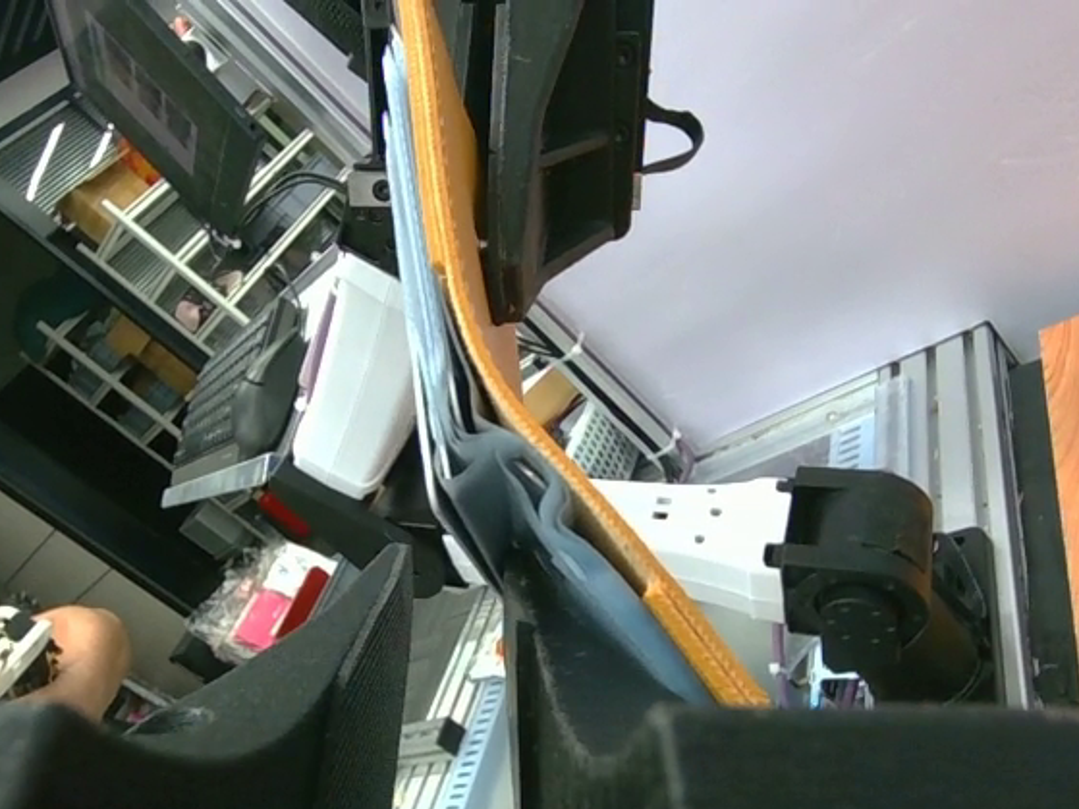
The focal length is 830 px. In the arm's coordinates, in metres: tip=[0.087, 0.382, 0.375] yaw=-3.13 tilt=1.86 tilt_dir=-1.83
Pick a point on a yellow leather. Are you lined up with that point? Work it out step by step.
Yellow leather: at (446, 143)
Where the gripper would land if it went straight down: below the image
Offset right in the image ≈ 0.043 m
Offset up in the image ≈ 0.036 m
Image right, in the arm's axes = (cos(yaw), sin(yaw)) = (cos(-3.13), sin(-3.13)) = (-1.000, -0.012)
Image up, in the arm's axes = (-sin(yaw), cos(yaw)) = (0.012, -1.000)
Move = offset right · image right + offset up · image up = 0.043 · (-1.000, -0.012) + 0.036 · (0.012, -1.000) = (-0.043, -0.037) m
Goal = tip + move = (0.087, 0.382) + (-0.043, -0.037) = (0.044, 0.345) m
Distance to move = √((-0.043)² + (-0.037)²) = 0.057 m
Lined up (within 0.02 m)? 0.057 ≥ 0.02, so no
